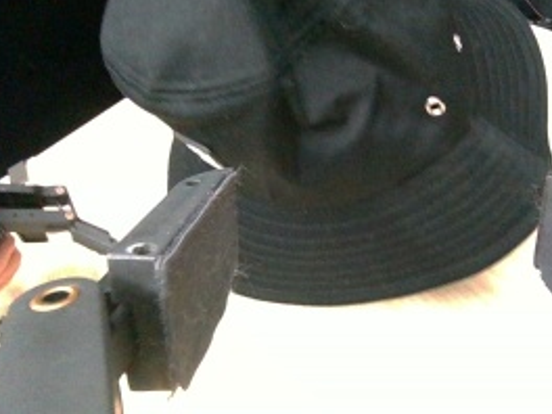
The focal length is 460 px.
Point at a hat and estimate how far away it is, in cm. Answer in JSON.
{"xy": [337, 70], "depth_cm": 20.2}
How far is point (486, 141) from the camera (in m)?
0.223
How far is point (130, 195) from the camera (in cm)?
46.6
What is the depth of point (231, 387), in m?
0.311
